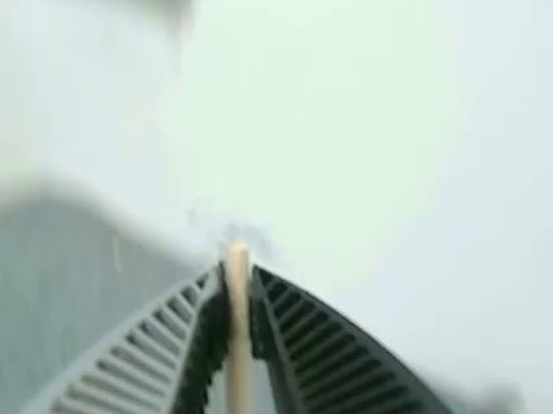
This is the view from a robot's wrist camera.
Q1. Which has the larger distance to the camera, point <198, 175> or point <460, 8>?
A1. point <198, 175>

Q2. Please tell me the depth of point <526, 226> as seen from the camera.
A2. 45.3 cm

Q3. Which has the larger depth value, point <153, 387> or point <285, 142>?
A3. point <285, 142>

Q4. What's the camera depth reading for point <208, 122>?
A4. 52.8 cm

